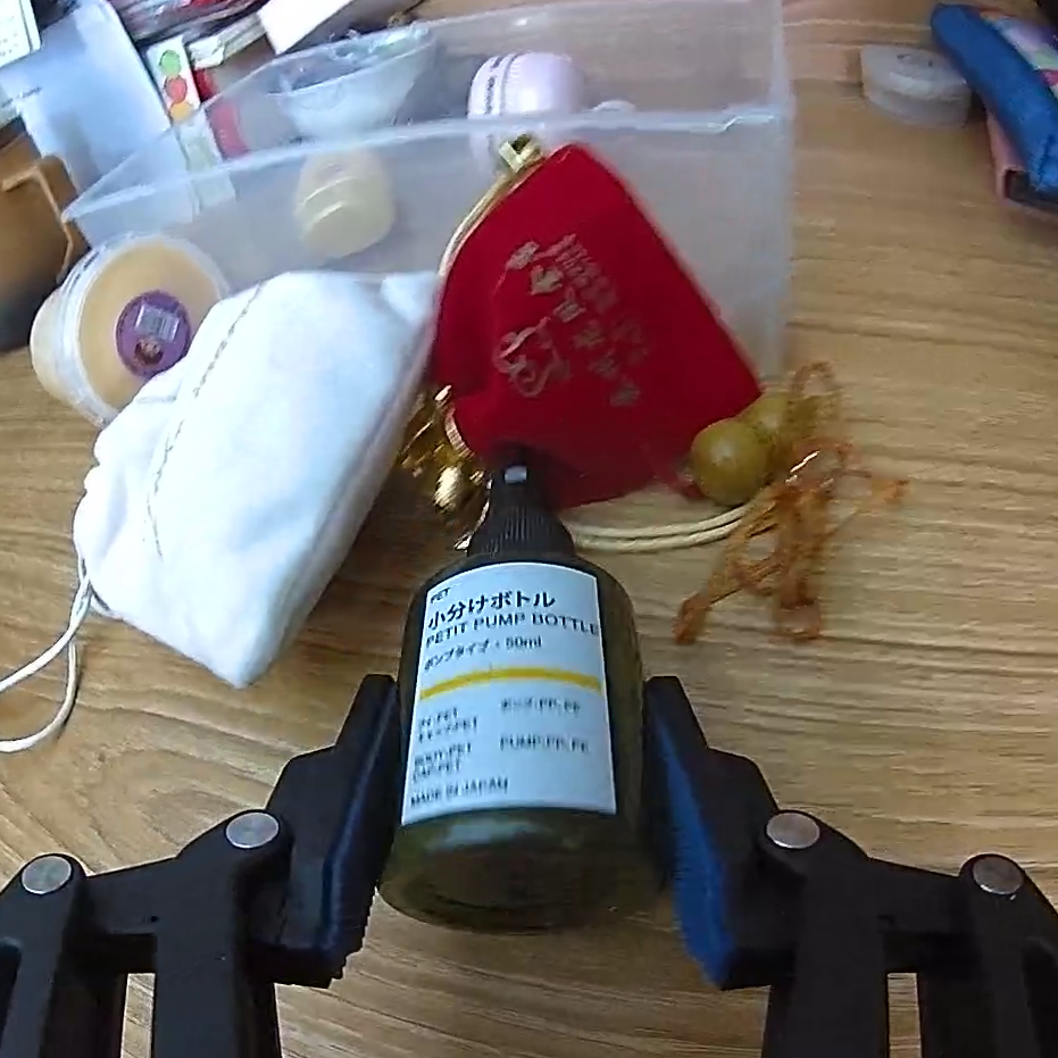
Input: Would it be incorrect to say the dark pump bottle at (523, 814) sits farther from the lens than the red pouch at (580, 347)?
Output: Yes
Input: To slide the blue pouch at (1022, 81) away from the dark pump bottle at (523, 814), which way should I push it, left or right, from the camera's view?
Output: Right
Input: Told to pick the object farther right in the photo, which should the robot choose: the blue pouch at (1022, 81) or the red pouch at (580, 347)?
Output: The blue pouch
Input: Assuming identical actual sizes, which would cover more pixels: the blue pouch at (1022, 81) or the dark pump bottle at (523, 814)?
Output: The dark pump bottle
